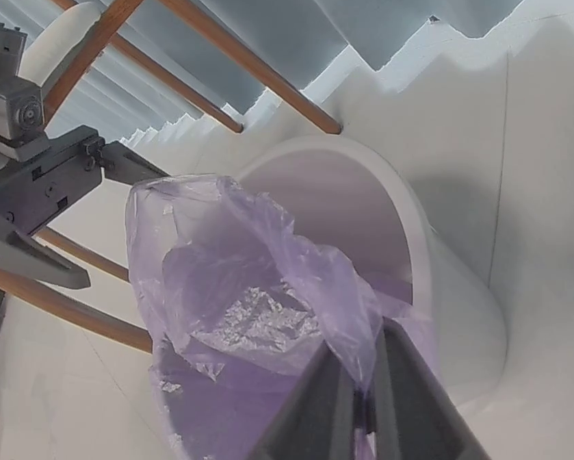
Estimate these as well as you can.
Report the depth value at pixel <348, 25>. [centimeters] 49cm
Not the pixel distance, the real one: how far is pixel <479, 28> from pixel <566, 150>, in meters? 0.22m
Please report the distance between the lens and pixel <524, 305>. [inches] 12in
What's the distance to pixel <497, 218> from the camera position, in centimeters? 35cm
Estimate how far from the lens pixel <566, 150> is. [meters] 0.30m
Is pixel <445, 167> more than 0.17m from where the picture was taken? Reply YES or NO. YES
